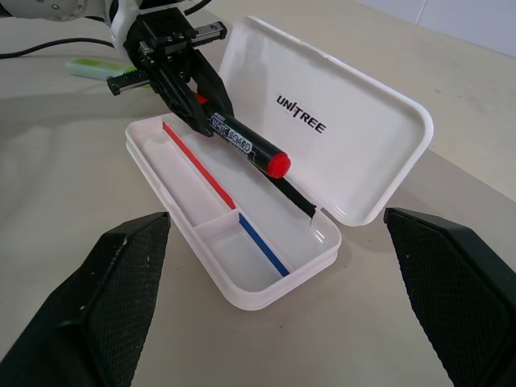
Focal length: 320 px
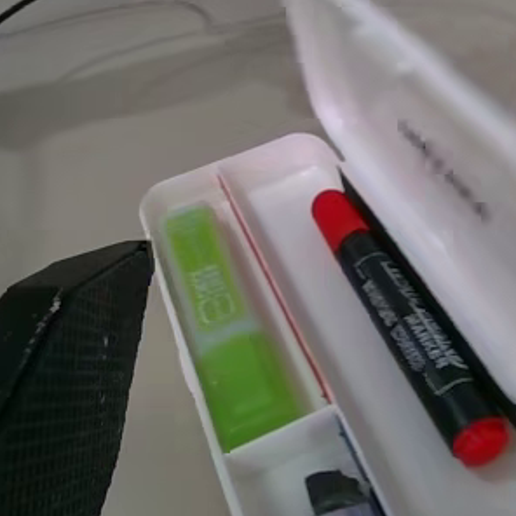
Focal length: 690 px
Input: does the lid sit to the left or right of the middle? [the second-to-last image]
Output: right
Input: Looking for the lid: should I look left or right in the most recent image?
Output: right
